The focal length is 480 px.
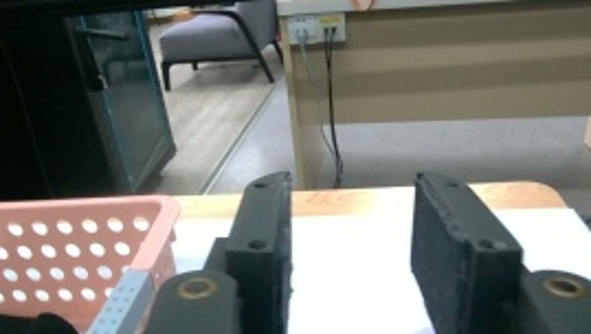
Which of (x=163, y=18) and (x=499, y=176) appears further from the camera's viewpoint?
(x=163, y=18)

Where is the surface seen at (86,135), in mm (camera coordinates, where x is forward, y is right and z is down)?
(1466, -626, -94)

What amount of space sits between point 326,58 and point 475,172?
811 millimetres

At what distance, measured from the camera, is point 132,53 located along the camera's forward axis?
1774mm

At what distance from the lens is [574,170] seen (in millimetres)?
1733

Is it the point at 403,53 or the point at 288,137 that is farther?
the point at 288,137

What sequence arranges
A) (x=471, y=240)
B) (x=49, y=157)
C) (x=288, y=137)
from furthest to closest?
1. (x=288, y=137)
2. (x=49, y=157)
3. (x=471, y=240)

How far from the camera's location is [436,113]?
1461 millimetres

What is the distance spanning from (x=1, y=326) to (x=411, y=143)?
2.010 m

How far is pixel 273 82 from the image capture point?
3.235 meters

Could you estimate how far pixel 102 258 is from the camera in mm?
275

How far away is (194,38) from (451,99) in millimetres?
2136

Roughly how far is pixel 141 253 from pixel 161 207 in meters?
0.047

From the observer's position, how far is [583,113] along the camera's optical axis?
1.415 m

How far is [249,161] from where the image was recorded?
2.114 meters

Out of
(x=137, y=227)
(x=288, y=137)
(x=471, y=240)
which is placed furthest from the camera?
(x=288, y=137)

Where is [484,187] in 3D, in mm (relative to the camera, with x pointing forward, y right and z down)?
(430, 174, 19)

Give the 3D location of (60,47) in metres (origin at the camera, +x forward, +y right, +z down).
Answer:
(1.359, -0.649, -0.330)

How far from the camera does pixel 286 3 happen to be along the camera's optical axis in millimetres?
1381

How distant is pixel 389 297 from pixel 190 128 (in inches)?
94.65

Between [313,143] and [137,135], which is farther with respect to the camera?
[137,135]

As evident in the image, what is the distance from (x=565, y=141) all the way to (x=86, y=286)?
2.107 meters

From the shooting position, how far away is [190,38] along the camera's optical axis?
314.6 centimetres
